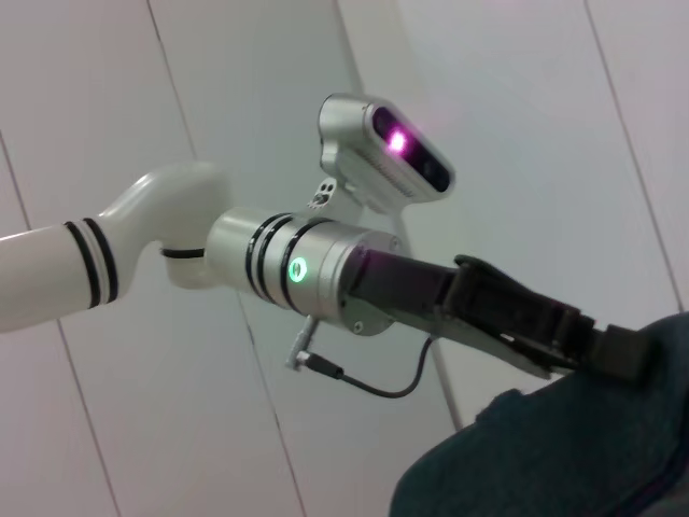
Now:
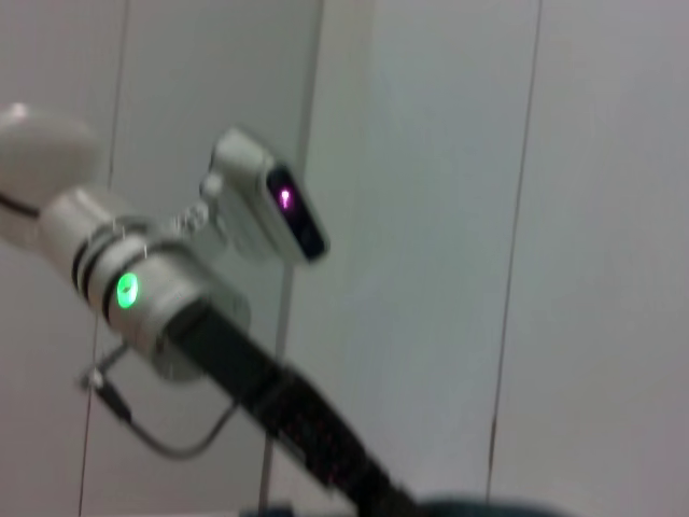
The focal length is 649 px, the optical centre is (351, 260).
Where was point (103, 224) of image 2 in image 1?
[256, 230]
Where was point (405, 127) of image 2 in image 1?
[467, 73]
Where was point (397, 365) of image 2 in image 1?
[553, 293]
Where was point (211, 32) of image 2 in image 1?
[259, 82]
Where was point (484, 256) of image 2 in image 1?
[595, 148]
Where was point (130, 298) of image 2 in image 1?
[302, 273]
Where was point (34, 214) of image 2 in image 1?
[200, 254]
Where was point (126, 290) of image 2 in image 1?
[296, 270]
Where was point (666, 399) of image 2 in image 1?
out of view
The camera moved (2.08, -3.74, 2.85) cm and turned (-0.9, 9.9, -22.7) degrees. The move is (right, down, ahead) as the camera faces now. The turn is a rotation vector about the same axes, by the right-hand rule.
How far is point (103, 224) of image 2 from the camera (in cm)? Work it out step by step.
Match in image 1: (256, 230)
Lens distortion: small
With the camera's turn undone = (256, 230) rotated by (0.9, -9.9, 22.7) degrees = (162, 160)
Shift in y = 160 - 224 = -64 px
Pixels from centre = 160 - 260 = -100 px
Depth = (focal length * move down - pixels from centre * move ahead) / shift = (649 * (-3.74) - (-100) * 2.85) / (-64) = (-2427.26 - (-285)) / (-64) = -2142.26 / (-64) = 33.5 cm
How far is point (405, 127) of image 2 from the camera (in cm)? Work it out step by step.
Match in image 1: (467, 73)
Lens distortion: small
With the camera's turn undone = (467, 73) rotated by (0.9, -9.9, 22.7) degrees = (420, 103)
Shift in y = 103 - 127 = -24 px
Pixels from centre = 103 - 260 = -157 px
Depth = (focal length * move down - pixels from centre * move ahead) / shift = (649 * (-3.74) - (-157) * 2.85) / (-24) = (-2427.26 - (-447.45)) / (-24) = -1979.81 / (-24) = 82.5 cm
